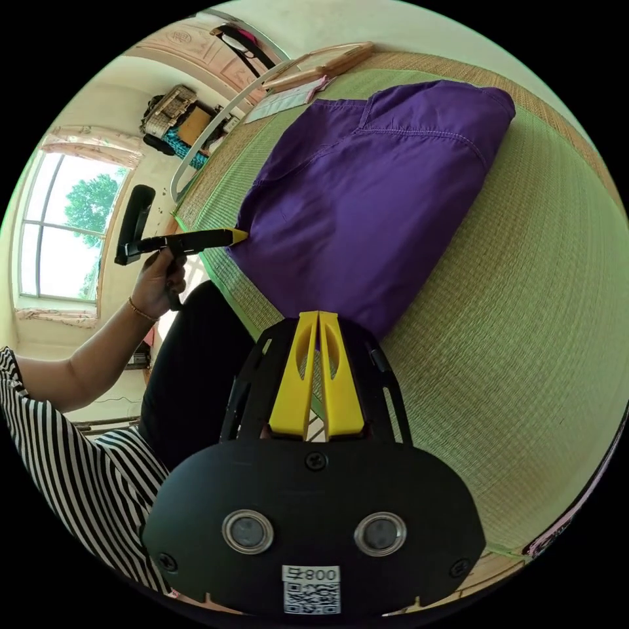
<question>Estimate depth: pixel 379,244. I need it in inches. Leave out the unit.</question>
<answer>7.3</answer>
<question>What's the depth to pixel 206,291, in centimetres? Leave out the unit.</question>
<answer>35.2</answer>
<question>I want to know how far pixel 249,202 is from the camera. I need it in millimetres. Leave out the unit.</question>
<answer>297</answer>
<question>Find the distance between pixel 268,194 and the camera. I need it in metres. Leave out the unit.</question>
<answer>0.288</answer>
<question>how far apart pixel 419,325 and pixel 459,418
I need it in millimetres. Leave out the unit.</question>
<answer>119</answer>
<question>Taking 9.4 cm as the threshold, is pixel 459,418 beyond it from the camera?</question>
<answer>Yes</answer>
